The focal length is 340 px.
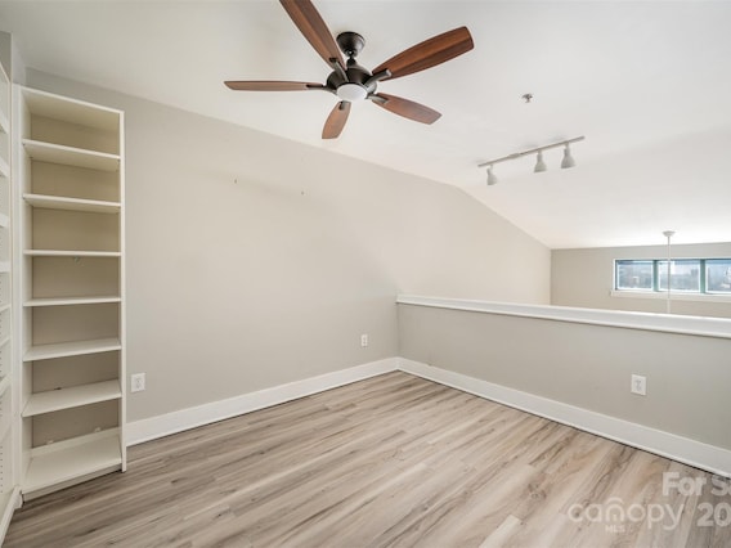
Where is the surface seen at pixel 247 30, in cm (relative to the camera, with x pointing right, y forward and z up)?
(-58, 173, 122)

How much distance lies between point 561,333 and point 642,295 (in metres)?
3.99

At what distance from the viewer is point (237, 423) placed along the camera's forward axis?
2650 millimetres

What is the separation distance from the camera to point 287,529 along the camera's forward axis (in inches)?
62.7

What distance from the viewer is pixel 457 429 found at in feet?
8.13

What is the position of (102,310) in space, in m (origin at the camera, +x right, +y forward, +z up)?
(-1.68, 2.28, -0.24)

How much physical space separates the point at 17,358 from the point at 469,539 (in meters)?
2.34

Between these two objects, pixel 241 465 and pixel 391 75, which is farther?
pixel 241 465

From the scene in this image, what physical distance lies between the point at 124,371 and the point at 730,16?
3.51 metres

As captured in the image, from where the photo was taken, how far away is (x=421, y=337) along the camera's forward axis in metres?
3.64

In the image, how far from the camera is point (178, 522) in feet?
5.45

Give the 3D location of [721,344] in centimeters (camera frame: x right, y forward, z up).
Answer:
(204, 183, -40)

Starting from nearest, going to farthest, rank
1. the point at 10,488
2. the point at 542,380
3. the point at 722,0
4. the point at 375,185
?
the point at 722,0, the point at 10,488, the point at 542,380, the point at 375,185

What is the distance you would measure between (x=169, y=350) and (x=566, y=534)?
8.53 ft

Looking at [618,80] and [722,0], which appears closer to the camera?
[722,0]

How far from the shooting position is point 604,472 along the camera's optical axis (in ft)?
6.17

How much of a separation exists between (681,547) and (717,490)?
0.60 metres

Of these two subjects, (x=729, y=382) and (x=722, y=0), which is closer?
(x=722, y=0)

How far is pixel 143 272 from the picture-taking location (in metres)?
2.42

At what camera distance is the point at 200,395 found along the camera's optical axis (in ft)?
8.66

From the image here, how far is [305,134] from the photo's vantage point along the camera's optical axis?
9.66 ft

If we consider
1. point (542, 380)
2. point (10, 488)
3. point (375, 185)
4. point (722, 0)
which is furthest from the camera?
point (375, 185)

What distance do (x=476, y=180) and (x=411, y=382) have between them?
263cm
